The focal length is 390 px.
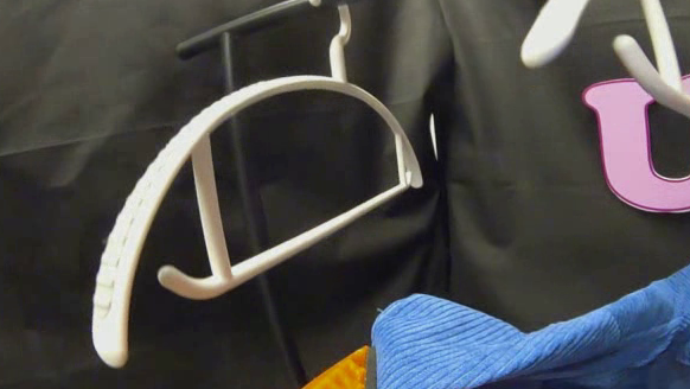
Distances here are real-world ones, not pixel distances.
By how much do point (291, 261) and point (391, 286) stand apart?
0.747 ft

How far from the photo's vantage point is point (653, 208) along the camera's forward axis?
0.53 m

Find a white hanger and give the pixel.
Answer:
[668,63]

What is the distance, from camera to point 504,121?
28.71 inches

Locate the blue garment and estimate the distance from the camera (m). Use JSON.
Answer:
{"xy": [573, 361], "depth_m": 0.106}

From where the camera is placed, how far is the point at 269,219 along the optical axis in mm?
538

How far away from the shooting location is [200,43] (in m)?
0.27

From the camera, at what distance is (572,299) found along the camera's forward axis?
672mm

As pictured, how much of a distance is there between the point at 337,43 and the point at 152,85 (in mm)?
311

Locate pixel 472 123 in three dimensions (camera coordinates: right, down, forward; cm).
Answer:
(27.8, -17.5, 78.2)

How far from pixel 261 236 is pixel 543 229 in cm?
64.0

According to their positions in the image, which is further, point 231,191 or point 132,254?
point 231,191

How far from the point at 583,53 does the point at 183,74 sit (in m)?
0.69

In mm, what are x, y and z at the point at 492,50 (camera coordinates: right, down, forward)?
(311, -350, 712)

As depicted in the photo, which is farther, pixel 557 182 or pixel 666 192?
pixel 557 182

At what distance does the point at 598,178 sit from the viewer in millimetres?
606

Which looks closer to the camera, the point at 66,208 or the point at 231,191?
the point at 66,208

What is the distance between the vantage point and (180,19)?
44.3cm

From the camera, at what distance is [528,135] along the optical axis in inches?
27.40
